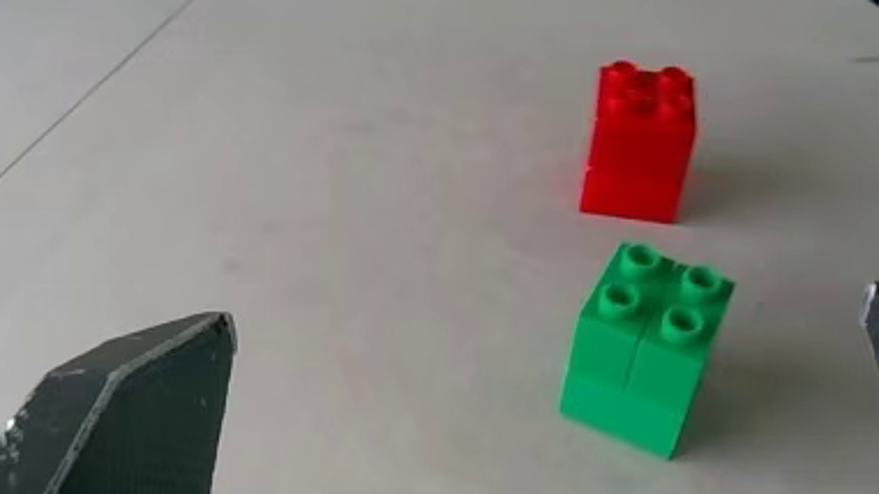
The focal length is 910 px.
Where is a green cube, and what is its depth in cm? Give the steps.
Location: (649, 319)
Opposite edges: (608, 433), (671, 262)
Size in the image = √((671 − 608)² + (433 − 262)²) = 182 px
Actual size ≈ 4.7 cm
Distance from the camera = focal length × actual size ÷ size in the image = 910 × 4.7 ÷ 182 = 23.5 cm
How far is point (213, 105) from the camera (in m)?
0.339
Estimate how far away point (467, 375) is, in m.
0.251
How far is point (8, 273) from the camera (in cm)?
27.4
